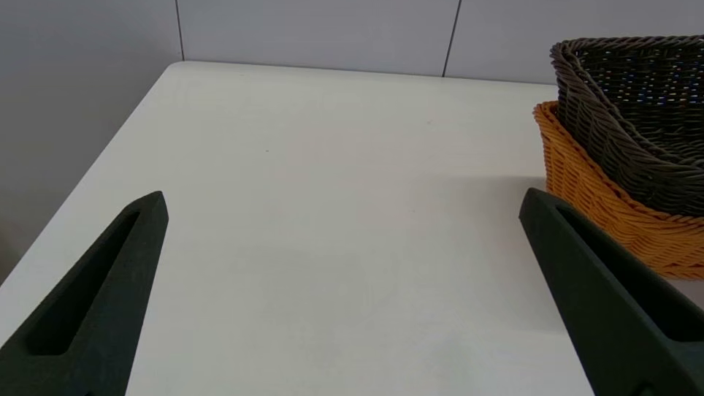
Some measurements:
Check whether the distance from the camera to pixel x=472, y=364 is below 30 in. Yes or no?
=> Yes
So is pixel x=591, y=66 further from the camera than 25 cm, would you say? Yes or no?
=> Yes
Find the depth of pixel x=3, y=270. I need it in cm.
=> 103.8 cm from the camera.
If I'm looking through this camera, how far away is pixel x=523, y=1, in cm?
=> Pixel x=523, y=1 sits about 70.6 cm away.
